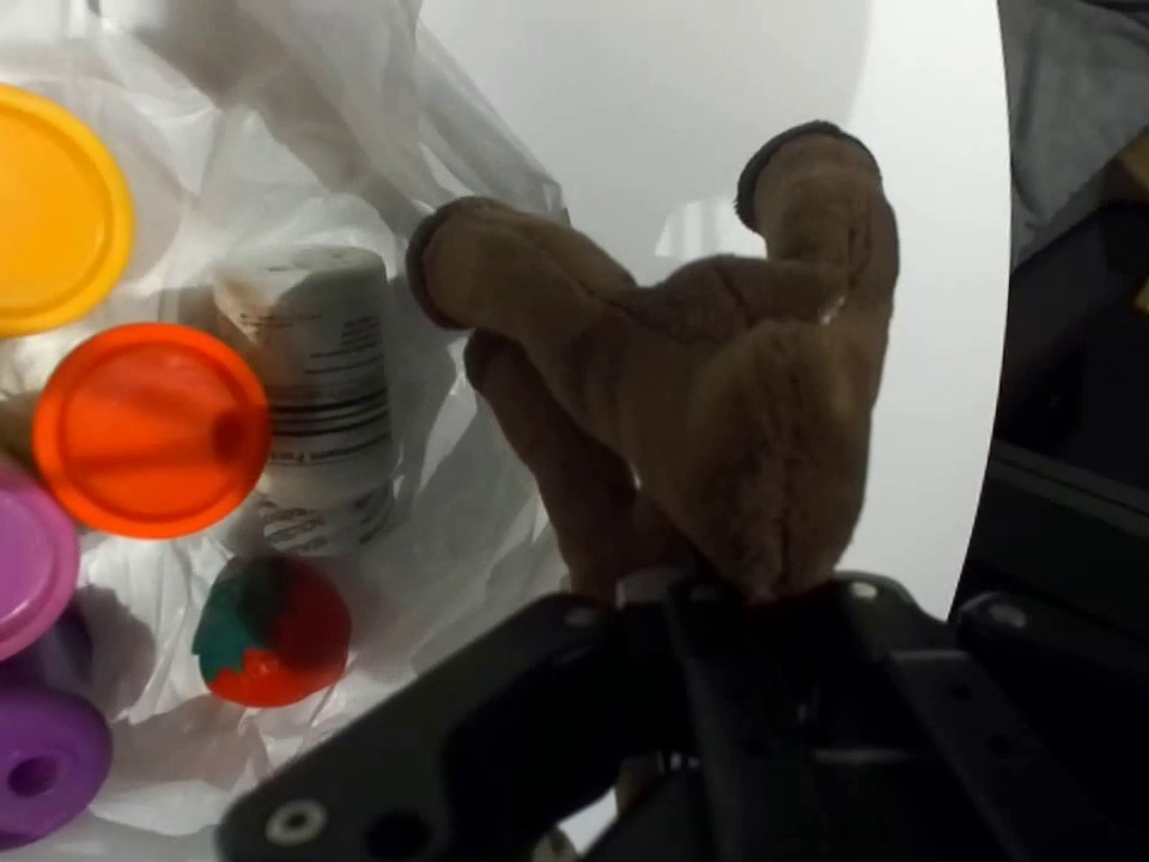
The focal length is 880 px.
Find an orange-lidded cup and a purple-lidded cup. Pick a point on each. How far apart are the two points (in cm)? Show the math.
Orange-lidded cup: at (153, 429), depth ≈ 21.2 cm
Purple-lidded cup: at (4, 756), depth ≈ 21.0 cm
Gap in the image plane ≈ 8.6 cm
Depth gap = 21.2 - 21.0 = 0.2 cm
Straight-line distance = √(gap in the image plane² + depth gap²) = √(8.6² + 0.2²) = 8.6 cm
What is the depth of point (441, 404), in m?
0.299
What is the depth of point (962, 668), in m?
0.101
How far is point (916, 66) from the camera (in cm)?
39.0
